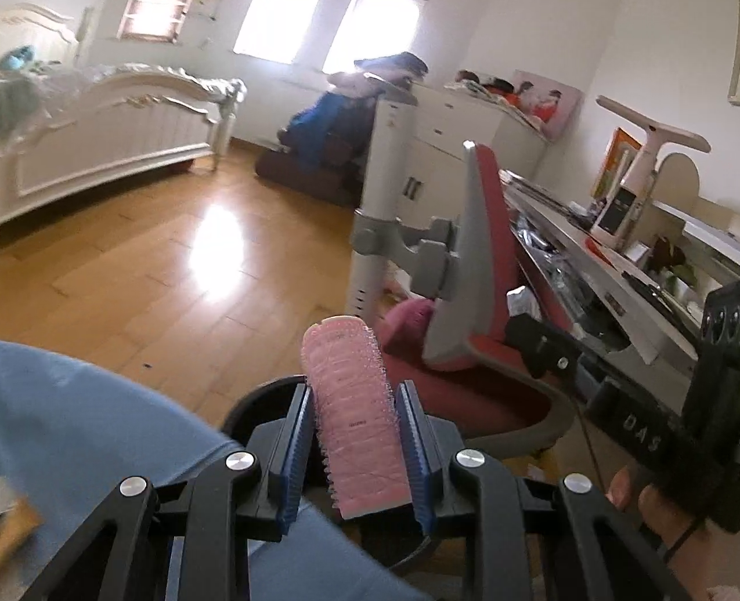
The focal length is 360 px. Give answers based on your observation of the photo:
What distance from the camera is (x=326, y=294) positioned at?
1.534 meters

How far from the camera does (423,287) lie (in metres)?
0.604

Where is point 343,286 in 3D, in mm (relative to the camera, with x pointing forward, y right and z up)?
(1641, -120, 63)

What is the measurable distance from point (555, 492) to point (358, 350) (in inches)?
3.32

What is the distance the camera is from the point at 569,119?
1929mm

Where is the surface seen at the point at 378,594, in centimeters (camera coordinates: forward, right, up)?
(15.9, 0.7, -17.5)

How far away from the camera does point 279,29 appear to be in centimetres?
271.4

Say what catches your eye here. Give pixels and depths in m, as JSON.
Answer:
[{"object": "black trash bin", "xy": [258, 406], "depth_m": 0.400}, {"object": "pink hair roller", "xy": [354, 418], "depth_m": 0.117}, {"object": "cluttered desk", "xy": [653, 267], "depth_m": 0.761}]

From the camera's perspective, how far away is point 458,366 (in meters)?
0.582

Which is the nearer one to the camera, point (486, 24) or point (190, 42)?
point (486, 24)

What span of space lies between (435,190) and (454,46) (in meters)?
1.557

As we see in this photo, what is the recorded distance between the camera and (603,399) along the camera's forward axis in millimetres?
122

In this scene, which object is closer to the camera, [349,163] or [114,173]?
[114,173]

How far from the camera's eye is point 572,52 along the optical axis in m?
1.844

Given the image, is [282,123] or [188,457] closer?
[188,457]

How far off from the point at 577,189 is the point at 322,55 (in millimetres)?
2509

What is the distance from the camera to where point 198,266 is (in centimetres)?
134.9

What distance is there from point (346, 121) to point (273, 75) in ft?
4.333
